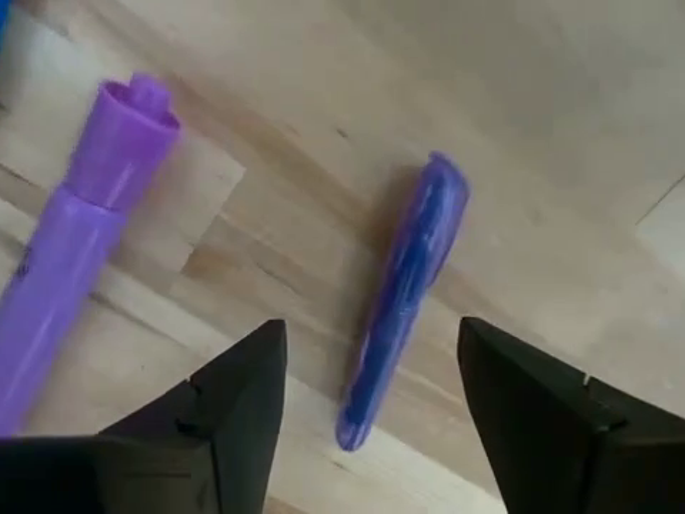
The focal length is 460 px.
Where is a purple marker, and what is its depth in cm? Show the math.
Position in the image: (133, 127)
Edge pixels: (27, 248), (94, 280)
Apparent span = sqrt((94 - 27)^2 + (280 - 248)^2) = 74 px
Actual span: about 1.8 cm
Depth = focal length * actual span / apparent span = 460 * 1.8 / 74 = 11.2 cm
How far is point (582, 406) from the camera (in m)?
0.064
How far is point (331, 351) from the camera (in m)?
0.136
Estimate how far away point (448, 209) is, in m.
0.114
